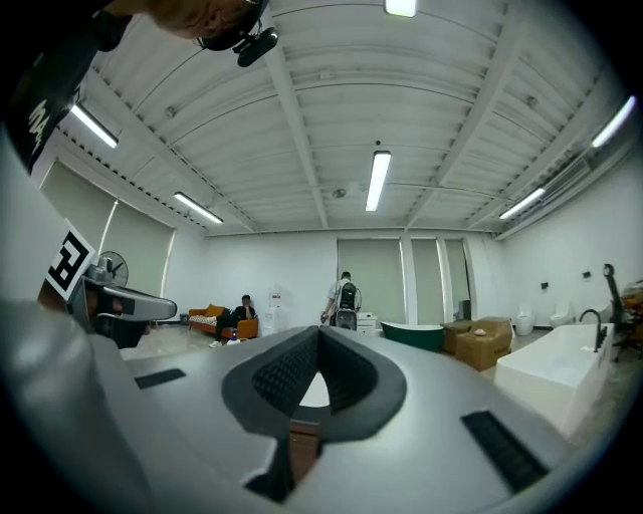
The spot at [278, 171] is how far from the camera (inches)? 79.7 inches.
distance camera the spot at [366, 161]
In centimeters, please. 180.2 centimeters.
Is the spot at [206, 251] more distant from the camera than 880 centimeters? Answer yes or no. No.
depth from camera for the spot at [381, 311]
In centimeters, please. 305.5 centimeters.
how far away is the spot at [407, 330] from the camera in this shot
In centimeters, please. 220.1 centimeters.
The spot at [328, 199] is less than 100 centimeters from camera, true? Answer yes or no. No.
